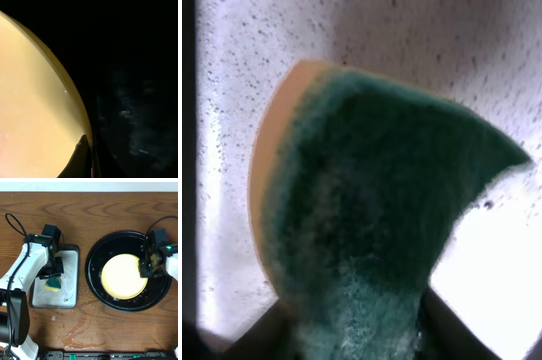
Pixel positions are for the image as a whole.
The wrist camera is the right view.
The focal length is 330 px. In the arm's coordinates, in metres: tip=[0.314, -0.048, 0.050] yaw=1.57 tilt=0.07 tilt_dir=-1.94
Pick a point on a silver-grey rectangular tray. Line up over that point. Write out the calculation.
Silver-grey rectangular tray: at (538, 249)
Where the gripper would land: (366, 210)
Error right in the image ≈ 0.076 m
Error up in the image ≈ -0.015 m
Image right, in the arm's axes = (cos(yaw), sin(yaw)) = (cos(1.57), sin(1.57)) = (0.001, 1.000)
Image up, in the arm's axes = (-sin(yaw), cos(yaw)) = (-1.000, 0.001)
Move = error right × image right + error up × image up = 0.076 × (0.001, 1.000) + (-0.015) × (-1.000, 0.001) = (0.015, 0.076) m
Goal = tip + move = (0.314, -0.048) + (0.015, 0.076) = (0.329, 0.028) m
Distance to move = √(0.015² + 0.076²) = 0.077 m
Lined up to begin with (within 0.02 m)? 0.077 ≥ 0.02, so no
